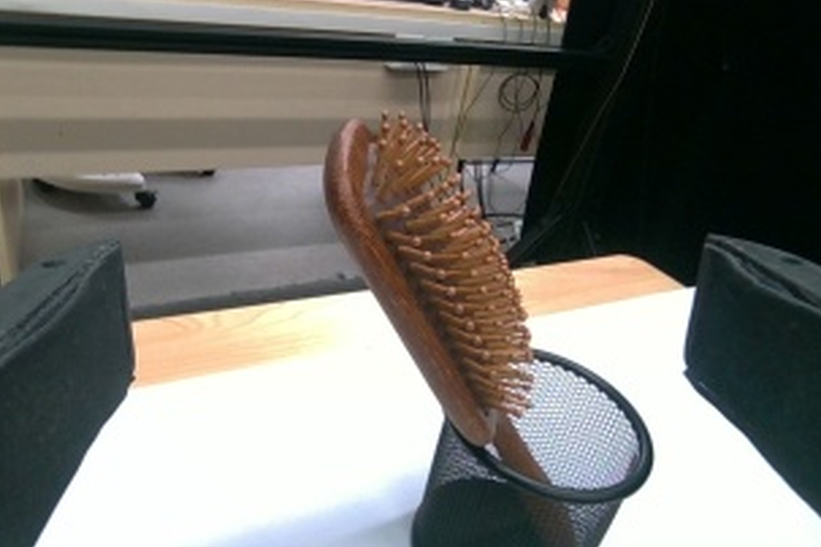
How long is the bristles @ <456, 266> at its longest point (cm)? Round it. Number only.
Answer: 11
